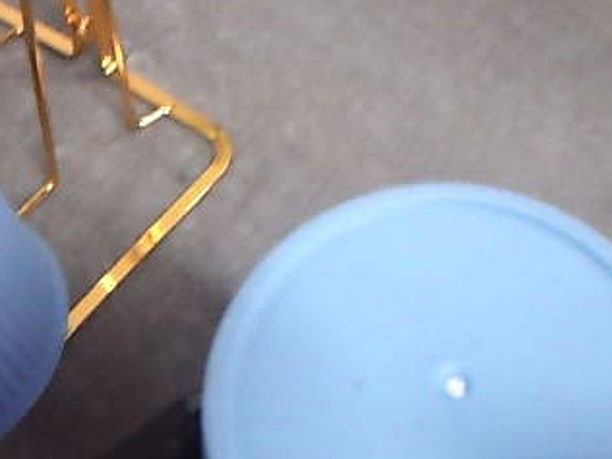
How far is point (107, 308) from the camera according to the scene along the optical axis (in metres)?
0.301

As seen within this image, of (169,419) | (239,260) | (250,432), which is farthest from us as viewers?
(239,260)

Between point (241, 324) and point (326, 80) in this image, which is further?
point (326, 80)

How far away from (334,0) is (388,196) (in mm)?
279

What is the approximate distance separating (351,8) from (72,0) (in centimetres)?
11.1

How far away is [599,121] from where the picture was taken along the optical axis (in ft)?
1.157

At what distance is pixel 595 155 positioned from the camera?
0.343m

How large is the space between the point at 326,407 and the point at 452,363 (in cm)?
1.5

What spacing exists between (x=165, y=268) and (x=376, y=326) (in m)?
0.215

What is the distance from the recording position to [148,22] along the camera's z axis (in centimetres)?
36.1

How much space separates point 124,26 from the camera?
0.360 meters

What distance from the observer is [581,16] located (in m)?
0.381

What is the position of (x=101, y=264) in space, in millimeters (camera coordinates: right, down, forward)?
(-67, 11, 308)

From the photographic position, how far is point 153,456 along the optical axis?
0.106m

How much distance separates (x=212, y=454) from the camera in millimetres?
95

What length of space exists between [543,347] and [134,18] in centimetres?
29.5

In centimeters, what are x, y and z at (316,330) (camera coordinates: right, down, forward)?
(0.1, 1.1, 10.1)

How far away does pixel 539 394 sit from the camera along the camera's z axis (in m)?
0.096

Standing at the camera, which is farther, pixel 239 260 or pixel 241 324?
pixel 239 260

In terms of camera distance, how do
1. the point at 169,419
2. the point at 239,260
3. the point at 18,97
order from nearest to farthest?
the point at 169,419, the point at 239,260, the point at 18,97

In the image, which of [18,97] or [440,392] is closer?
[440,392]

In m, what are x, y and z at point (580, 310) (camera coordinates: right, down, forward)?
(0.033, 0.010, 0.102)

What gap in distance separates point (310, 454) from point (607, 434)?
0.032 metres
